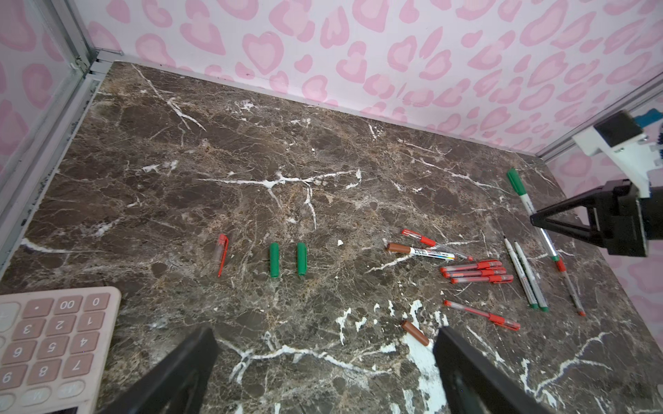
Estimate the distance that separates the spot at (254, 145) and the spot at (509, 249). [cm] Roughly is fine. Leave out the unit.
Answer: 54
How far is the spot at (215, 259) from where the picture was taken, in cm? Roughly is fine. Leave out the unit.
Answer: 29
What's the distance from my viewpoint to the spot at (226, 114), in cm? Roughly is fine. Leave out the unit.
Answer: 41
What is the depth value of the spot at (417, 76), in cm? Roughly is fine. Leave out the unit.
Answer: 50
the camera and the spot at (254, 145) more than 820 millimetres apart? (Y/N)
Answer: N.
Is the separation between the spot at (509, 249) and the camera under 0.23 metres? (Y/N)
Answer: N.
